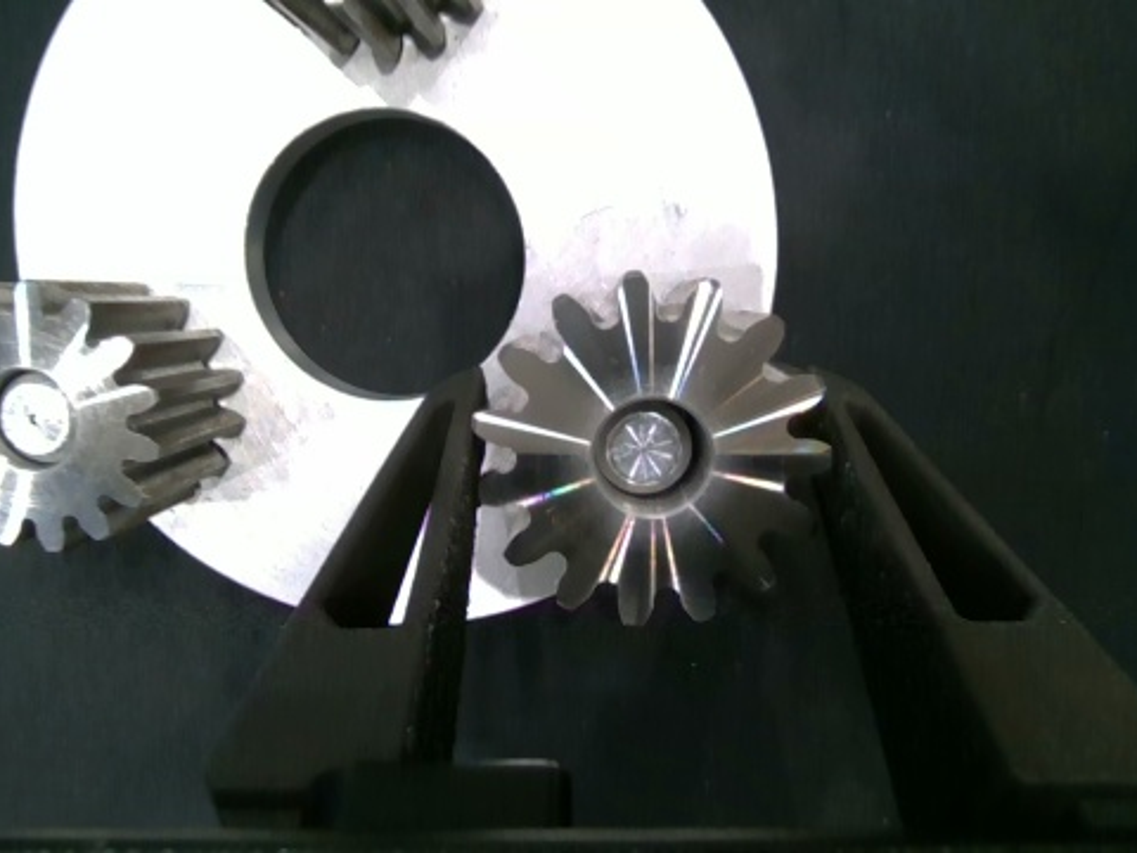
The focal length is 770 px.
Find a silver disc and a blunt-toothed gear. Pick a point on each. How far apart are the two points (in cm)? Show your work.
Silver disc: at (591, 86), depth ≈ 12.7 cm
Blunt-toothed gear: at (74, 418), depth ≈ 11.5 cm
Gap across the image ≈ 9.6 cm
Depth gap = 12.7 − 11.5 = 1.2 cm
Total distance = √(gap across the image² + depth gap²) = √(9.6² + 1.2²) = 9.7 cm
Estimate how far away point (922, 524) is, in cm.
9.3
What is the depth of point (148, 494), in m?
0.121
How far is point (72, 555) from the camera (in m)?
0.158
